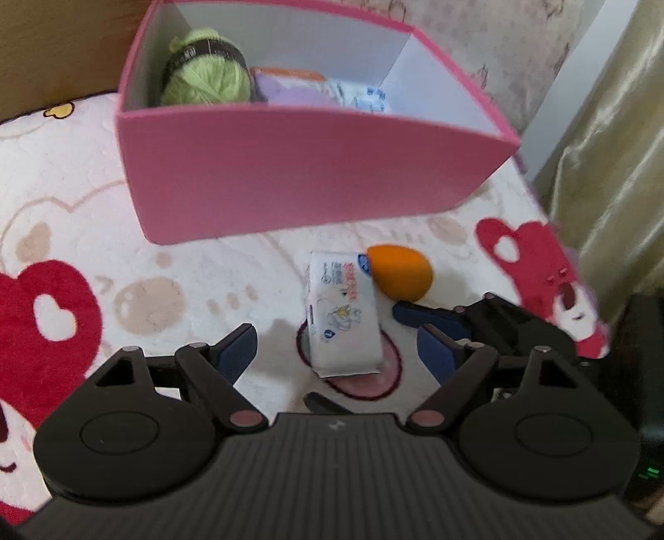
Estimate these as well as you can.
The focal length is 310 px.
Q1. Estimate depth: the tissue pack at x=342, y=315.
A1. Roughly 193 mm from the viewpoint.

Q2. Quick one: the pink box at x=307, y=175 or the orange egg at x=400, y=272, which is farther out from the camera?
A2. The orange egg sits farther back.

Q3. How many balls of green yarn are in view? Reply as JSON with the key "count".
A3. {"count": 1}

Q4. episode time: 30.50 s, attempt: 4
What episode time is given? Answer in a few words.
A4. 30.50 s

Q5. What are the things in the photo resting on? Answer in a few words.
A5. A white patterned cloth

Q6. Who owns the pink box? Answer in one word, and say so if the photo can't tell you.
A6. Unknown

